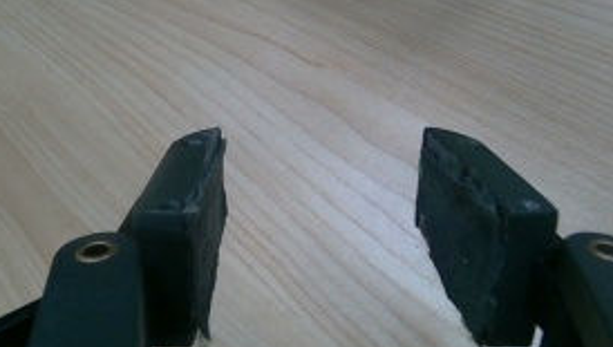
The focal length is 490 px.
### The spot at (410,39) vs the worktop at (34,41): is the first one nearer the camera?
Yes

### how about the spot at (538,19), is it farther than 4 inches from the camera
Yes

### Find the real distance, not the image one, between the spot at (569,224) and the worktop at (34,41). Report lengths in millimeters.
Straight line: 278 millimeters.

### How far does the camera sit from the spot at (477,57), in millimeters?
Estimated at 195 millimeters.

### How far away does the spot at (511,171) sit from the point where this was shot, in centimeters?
About 8.4 centimeters.

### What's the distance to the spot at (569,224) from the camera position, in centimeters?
The spot at (569,224) sits about 16.1 centimeters away.

